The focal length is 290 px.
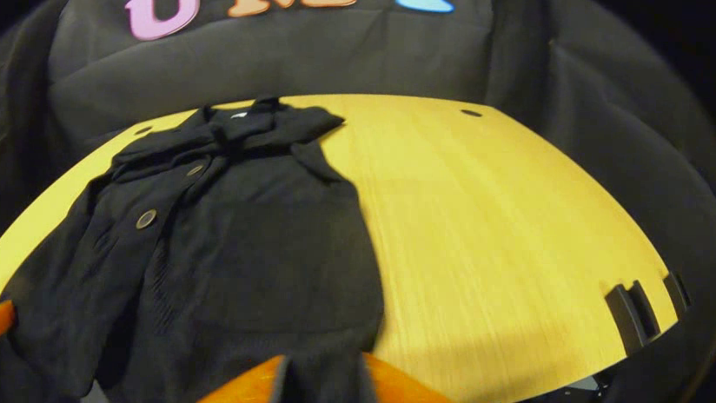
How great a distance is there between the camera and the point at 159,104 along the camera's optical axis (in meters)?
0.74

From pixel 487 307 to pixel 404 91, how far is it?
0.79m

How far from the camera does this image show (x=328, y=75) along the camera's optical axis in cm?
77.6

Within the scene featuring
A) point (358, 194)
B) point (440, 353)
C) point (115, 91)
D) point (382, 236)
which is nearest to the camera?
point (440, 353)

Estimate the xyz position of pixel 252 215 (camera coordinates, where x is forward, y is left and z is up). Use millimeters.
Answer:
(236, 90, -11)

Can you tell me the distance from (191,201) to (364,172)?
191mm

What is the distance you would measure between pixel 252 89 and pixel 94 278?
2.566ft

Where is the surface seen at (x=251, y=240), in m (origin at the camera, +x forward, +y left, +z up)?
(0.210, 0.082, -0.032)

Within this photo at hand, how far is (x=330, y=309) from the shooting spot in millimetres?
159

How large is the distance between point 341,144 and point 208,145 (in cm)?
18.1

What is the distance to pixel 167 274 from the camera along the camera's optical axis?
0.17 metres

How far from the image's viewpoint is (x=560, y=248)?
0.768 ft

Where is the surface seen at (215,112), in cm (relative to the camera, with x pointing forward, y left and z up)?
(57.0, 30.3, 25.0)

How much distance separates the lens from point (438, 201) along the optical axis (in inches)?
11.28

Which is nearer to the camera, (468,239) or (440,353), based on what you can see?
(440,353)

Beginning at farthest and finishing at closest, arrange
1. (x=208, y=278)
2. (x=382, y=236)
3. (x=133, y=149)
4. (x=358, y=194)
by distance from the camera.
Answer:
(x=133, y=149) → (x=358, y=194) → (x=382, y=236) → (x=208, y=278)

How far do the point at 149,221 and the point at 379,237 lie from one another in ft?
0.67

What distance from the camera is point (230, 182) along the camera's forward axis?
284mm

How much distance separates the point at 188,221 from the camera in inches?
8.83

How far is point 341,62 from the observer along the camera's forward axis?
2.467ft

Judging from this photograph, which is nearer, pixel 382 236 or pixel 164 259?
pixel 164 259

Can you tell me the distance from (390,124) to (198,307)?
0.46m
